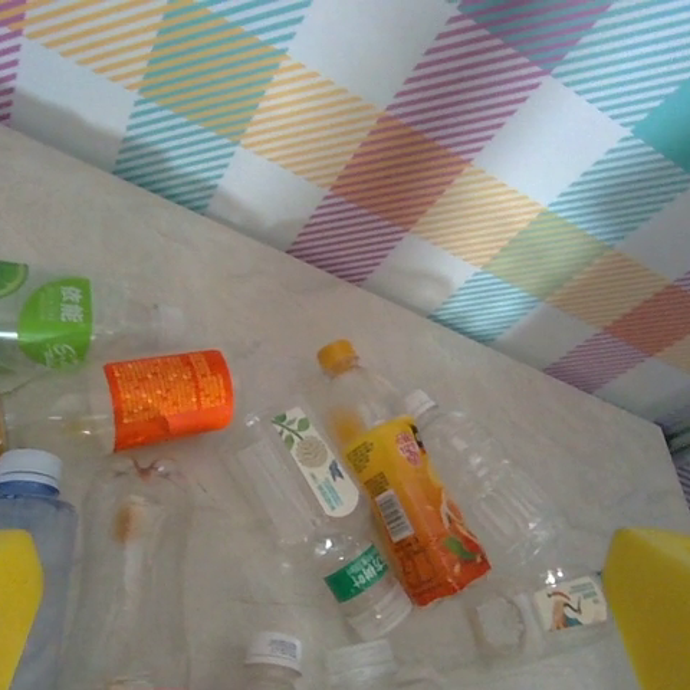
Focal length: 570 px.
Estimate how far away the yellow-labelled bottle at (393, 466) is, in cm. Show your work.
Actual span ≈ 20.1 cm
Edge pixels: (331, 343), (456, 592)
Apparent span = √((456 - 331)² + (592 - 343)²) = 279 px
Distance = focal length × actual span / apparent span = 570 × 20.1 / 279 = 41.1 cm
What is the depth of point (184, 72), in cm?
42.8
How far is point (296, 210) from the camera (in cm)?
52.3
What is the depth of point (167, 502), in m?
0.363
